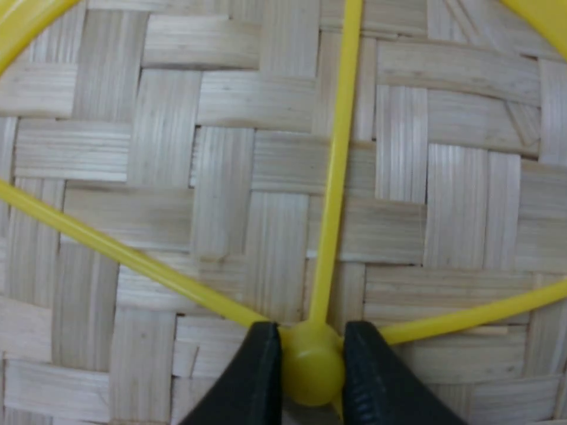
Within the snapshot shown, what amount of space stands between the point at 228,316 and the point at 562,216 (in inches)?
2.91

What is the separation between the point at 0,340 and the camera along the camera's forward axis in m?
0.115

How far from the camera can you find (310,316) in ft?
0.363

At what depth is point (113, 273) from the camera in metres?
0.112

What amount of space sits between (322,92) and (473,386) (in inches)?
2.75

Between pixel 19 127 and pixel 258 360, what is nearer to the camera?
pixel 258 360

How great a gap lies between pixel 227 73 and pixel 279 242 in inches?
1.46

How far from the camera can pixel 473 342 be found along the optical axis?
0.371 feet

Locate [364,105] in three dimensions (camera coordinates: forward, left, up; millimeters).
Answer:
(111, -17, 22)

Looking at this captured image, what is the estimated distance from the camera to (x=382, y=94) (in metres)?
0.111

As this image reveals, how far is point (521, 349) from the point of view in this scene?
0.113 metres

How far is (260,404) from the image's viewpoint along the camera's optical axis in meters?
0.082

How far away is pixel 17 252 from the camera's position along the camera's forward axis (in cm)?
11.5

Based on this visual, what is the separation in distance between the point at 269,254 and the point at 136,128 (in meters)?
0.038

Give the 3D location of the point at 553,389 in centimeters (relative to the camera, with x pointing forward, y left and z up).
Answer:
(11.2, -5.7, -3.8)

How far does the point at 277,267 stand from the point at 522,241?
0.052 m

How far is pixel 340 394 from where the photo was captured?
109 millimetres

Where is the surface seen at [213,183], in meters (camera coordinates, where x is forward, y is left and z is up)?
(0.111, 0.015, 0.006)

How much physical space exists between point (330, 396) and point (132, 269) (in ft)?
0.157
